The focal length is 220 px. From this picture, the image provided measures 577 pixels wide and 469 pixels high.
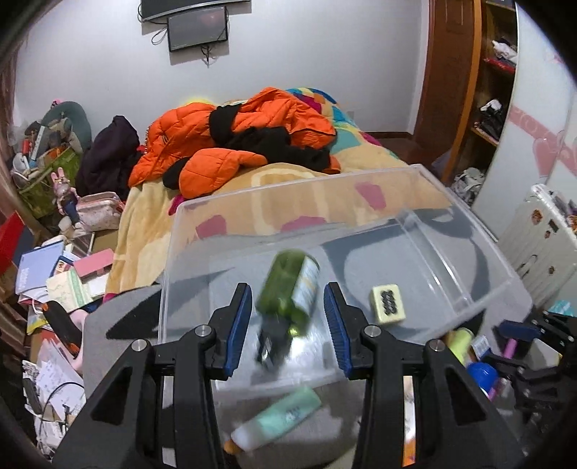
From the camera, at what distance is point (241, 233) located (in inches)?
8.56

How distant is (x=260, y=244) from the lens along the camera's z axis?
0.762 ft

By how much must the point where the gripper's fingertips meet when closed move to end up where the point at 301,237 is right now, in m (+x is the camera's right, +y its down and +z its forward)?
(0.014, -0.030, 0.110)

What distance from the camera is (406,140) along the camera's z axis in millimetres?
2103

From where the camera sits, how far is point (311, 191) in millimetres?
203

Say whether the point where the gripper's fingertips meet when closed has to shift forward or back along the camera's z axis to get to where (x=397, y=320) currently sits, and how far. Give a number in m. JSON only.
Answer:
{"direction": "forward", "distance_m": 0.026}

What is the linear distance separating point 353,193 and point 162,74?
163.9cm

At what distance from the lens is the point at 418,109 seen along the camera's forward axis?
1.82 meters

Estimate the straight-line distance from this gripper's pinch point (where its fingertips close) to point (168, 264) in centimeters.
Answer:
8.5

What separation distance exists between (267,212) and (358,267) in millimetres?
106

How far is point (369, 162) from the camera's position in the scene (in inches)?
24.31

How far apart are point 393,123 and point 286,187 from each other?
7.981 ft

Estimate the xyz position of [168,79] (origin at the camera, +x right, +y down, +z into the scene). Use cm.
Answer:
(-84.1, -106.7, 110.0)

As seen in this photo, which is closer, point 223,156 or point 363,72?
point 223,156

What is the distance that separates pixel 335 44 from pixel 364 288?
1.91 metres

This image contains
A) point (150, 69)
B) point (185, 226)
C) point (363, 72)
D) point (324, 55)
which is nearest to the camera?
point (185, 226)

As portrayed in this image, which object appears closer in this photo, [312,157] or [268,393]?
[268,393]

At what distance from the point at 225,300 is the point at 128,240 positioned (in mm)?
454

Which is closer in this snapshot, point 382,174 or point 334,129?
point 382,174

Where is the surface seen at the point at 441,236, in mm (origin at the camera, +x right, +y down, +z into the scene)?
(189, 4, 228)

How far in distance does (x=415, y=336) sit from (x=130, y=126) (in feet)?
3.40

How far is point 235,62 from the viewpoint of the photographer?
3.930ft

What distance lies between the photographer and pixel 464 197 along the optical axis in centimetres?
115.8

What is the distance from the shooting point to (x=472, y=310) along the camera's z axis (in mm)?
161

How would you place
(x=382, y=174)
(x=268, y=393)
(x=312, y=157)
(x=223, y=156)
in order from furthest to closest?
(x=312, y=157)
(x=223, y=156)
(x=382, y=174)
(x=268, y=393)

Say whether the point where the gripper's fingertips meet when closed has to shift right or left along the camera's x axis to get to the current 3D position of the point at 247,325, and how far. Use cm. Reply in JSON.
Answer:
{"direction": "left", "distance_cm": 1.9}

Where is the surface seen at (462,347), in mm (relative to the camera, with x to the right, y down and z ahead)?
(142, 94, 121)
